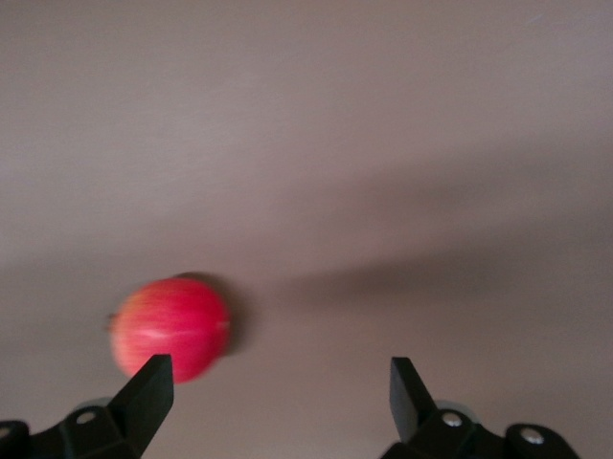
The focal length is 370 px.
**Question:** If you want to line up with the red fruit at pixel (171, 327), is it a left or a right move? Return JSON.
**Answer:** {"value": "left"}

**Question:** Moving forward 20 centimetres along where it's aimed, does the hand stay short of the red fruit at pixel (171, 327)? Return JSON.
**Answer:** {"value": false}

